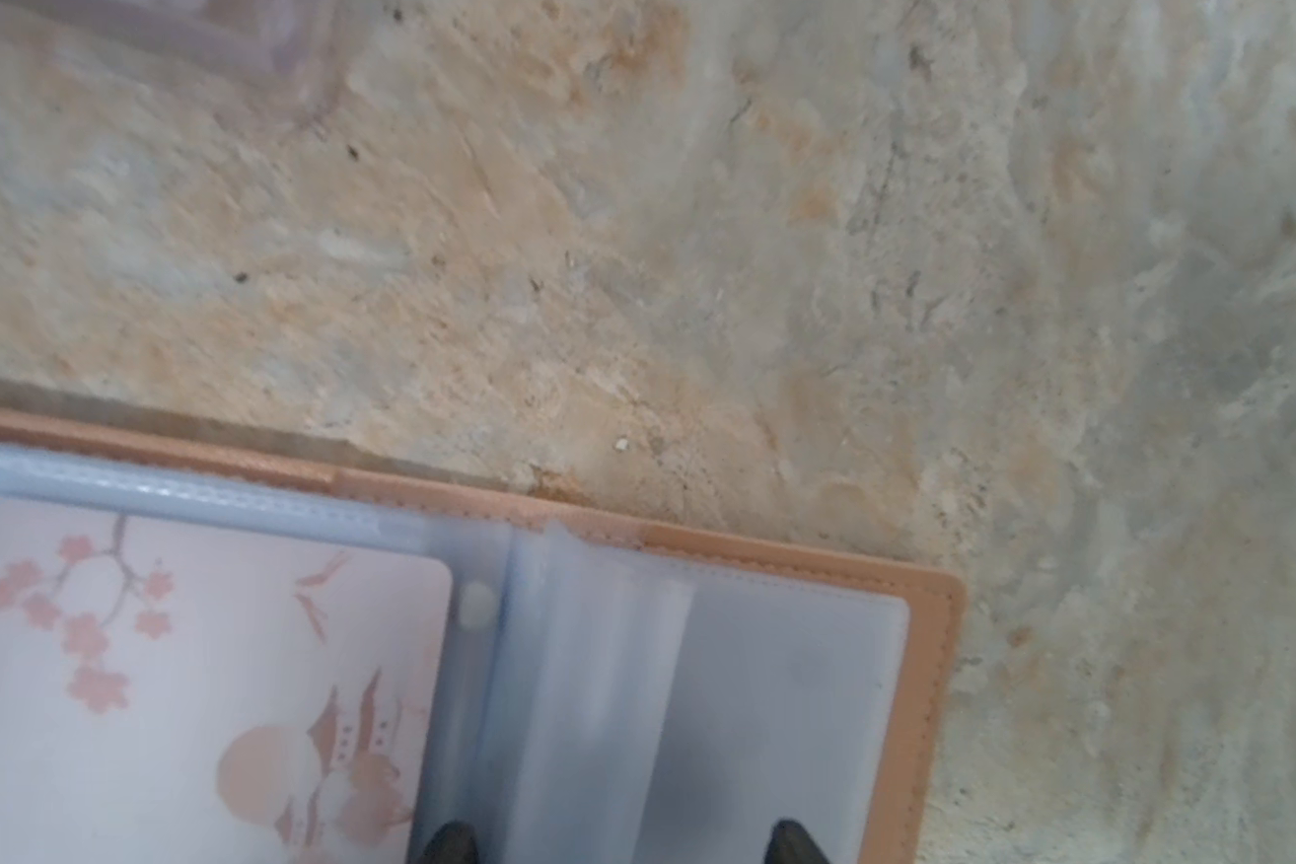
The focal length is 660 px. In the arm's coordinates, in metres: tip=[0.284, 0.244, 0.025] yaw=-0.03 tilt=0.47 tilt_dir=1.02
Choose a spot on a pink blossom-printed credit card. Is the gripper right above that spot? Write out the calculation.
Pink blossom-printed credit card: at (157, 716)
Spot straight below the gripper: (598, 800)
Gap right in the picture ≈ -0.059 m
Gap up in the picture ≈ 0.023 m
Picture right, in the arm's axes = (cos(yaw), sin(yaw)) = (cos(-0.03), sin(-0.03)) = (1.000, -0.030)
Picture up, in the arm's axes = (-sin(yaw), cos(yaw)) = (0.030, 1.000)
Move = gap right × picture right + gap up × picture up = -0.059 × (1.000, -0.030) + 0.023 × (0.030, 1.000) = (-0.058, 0.025) m
New position = tip + move = (0.284, 0.244) + (-0.058, 0.025) = (0.226, 0.269) m
Length of the move = √((-0.058)² + 0.025²) = 0.063 m
Lined up (within 0.02 m)? 0.063 ≥ 0.02, so no
